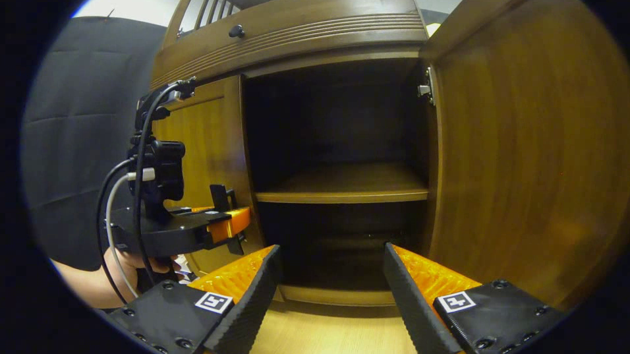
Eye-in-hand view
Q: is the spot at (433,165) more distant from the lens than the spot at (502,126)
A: yes
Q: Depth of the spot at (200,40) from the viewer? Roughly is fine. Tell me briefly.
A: 28 centimeters from the camera.
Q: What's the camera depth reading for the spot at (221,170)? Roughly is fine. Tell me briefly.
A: 33 centimeters from the camera.
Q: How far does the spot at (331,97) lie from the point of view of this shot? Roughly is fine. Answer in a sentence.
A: The camera is 58 centimeters from the spot at (331,97).
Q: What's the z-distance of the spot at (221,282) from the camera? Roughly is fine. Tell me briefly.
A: Approximately 10 centimeters.
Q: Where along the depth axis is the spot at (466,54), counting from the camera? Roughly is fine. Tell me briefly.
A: Depth: 11 centimeters.
